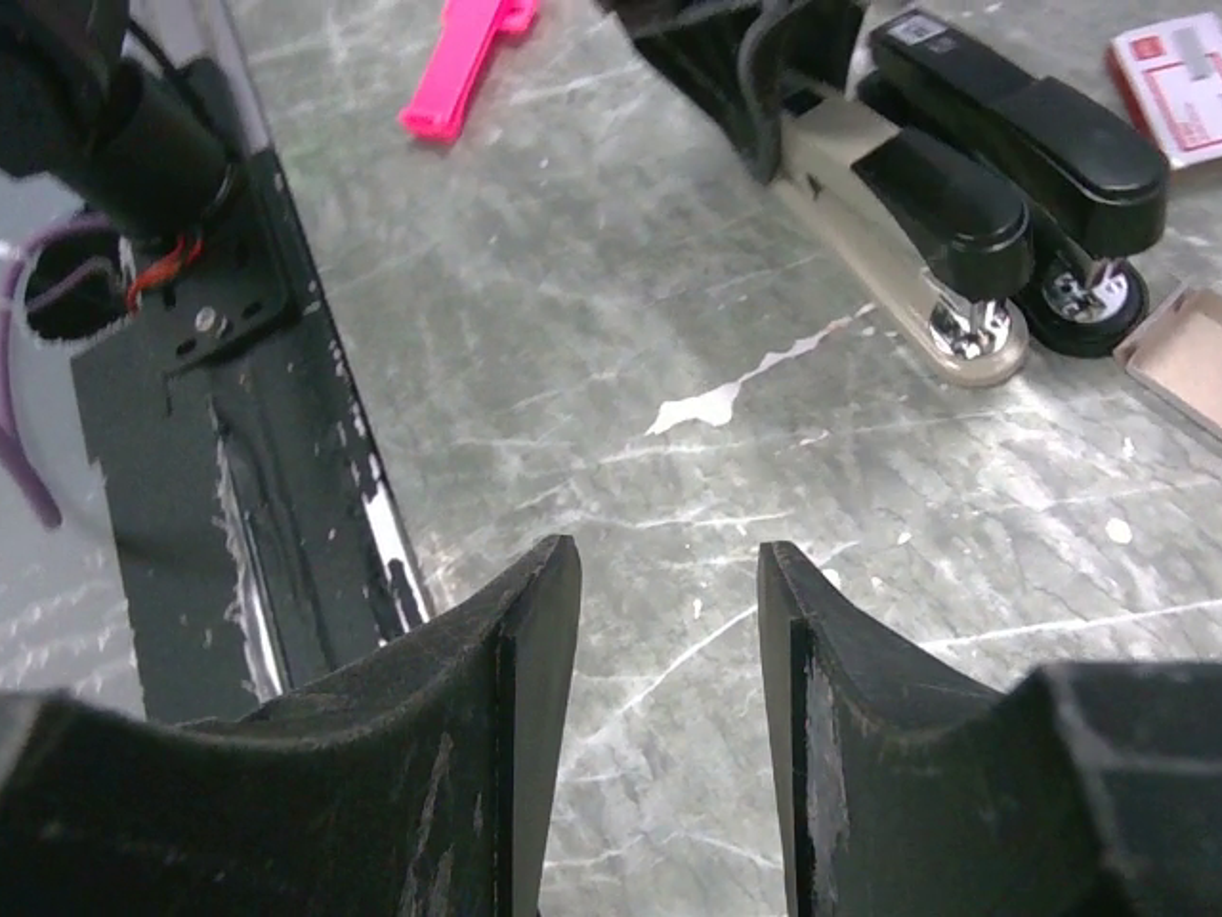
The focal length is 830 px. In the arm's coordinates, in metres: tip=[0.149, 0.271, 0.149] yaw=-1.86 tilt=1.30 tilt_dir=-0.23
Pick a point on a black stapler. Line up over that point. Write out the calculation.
Black stapler: pixel (946, 86)
Going straight down, the gripper lands at: (771, 680)
Gap right in the picture ≈ 0.074 m
Gap up in the picture ≈ 0.190 m
Picture right, in the arm's axes = (cos(yaw), sin(yaw)) = (cos(-1.86), sin(-1.86)) = (-0.285, -0.958)
Picture up, in the arm's axes = (-sin(yaw), cos(yaw)) = (0.958, -0.285)
Move = gap right · picture right + gap up · picture up = 0.074 · (-0.285, -0.958) + 0.190 · (0.958, -0.285) = (0.161, -0.125) m
Target = tip + move = (0.149, 0.271) + (0.161, -0.125) = (0.310, 0.146) m
Distance to move = √(0.161² + (-0.125)²) = 0.204 m
Lined up before moving (within 0.02 m)? 0.204 ≥ 0.02, so no
